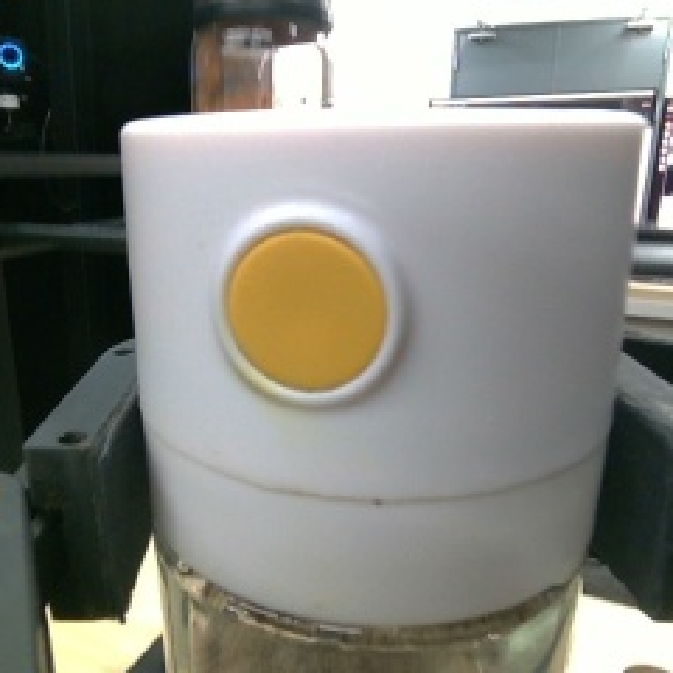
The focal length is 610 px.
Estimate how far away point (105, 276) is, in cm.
160.9
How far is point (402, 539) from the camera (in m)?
0.06
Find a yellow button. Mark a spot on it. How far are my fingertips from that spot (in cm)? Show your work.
Where the fingertips would meet: at (350, 371), depth ≈ 11.2 cm
Yellow button: at (309, 312), depth ≈ 5.8 cm
Ahead = object depth - fingertip depth = 5.8 - 11.2 = -5.4 cm
Right of the fingertips ≈ -0.8 cm
Down from the fingertips ≈ -0.9 cm
Straight-line distance = √(ahead² + right² + down²) = √((-5.4)² + (-0.8)² + (-0.9)²) = 5.5 cm
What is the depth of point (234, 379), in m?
0.06
